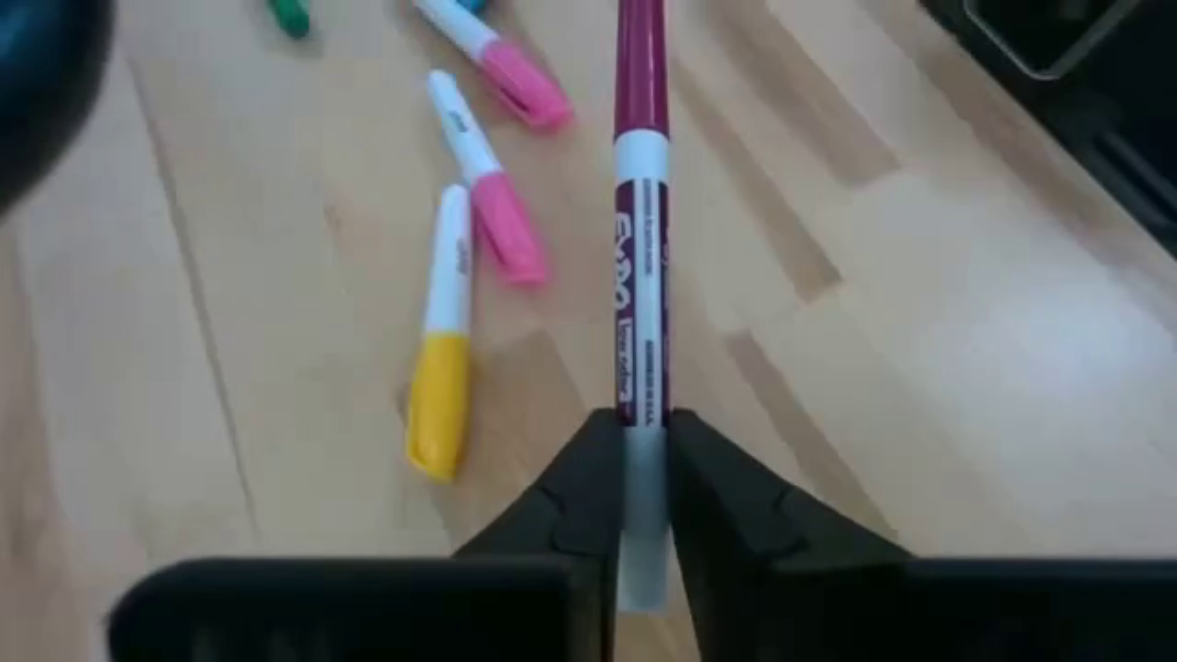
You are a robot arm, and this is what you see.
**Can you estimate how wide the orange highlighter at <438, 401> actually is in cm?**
Approximately 1.2 centimetres

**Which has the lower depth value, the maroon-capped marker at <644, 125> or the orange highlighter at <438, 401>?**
The maroon-capped marker

